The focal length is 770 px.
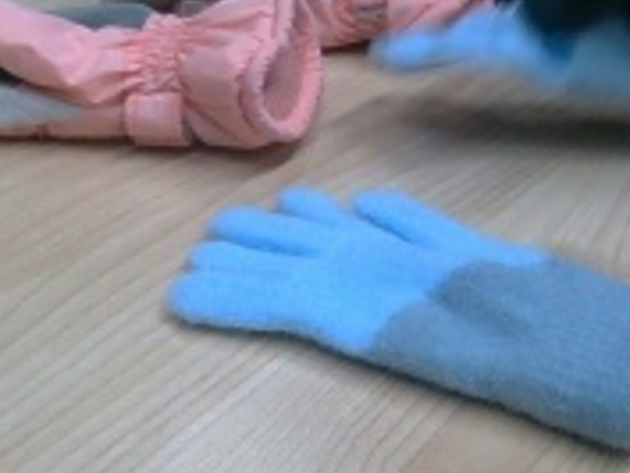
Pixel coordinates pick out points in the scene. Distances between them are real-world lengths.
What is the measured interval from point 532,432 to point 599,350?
2.4 cm

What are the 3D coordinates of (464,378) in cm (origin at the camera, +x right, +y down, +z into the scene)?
(3.4, 3.3, 18.2)

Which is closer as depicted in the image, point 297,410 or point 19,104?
point 297,410

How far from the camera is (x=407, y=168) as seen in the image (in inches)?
11.35

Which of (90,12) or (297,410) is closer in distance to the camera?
(297,410)

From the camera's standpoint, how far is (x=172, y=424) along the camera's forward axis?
174mm

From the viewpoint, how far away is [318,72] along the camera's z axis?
32.8 centimetres

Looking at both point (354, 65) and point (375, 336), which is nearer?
point (375, 336)

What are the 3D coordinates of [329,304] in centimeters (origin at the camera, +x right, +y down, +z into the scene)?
(0.3, 1.7, 19.9)

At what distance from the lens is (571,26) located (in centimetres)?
28.1

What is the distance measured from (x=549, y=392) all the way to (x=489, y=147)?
0.15 meters

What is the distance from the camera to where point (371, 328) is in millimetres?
191

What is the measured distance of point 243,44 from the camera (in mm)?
267

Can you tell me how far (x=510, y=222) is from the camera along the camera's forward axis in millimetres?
258

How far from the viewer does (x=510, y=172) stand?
290 millimetres

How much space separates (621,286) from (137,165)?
168 millimetres

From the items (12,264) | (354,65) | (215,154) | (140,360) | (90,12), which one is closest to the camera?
(140,360)

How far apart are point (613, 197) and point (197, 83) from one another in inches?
5.96

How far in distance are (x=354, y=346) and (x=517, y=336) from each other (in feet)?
0.13

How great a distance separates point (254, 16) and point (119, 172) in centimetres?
7.7

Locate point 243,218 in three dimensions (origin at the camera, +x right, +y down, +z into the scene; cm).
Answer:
(-2.2, -0.5, 23.6)

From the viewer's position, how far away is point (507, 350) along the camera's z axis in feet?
0.59

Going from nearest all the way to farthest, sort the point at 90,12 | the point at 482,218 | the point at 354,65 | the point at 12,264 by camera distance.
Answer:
1. the point at 12,264
2. the point at 482,218
3. the point at 90,12
4. the point at 354,65
